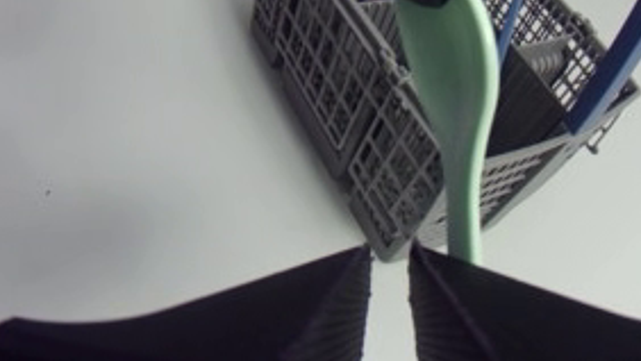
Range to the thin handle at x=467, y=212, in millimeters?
100 millimeters.
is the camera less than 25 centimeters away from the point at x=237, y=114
Nope.
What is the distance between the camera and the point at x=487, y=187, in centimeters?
24.2 centimeters.
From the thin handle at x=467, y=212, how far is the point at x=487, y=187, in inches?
5.9 inches.
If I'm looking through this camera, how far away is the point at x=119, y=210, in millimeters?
288 millimeters.
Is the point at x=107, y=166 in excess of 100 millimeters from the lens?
Yep.
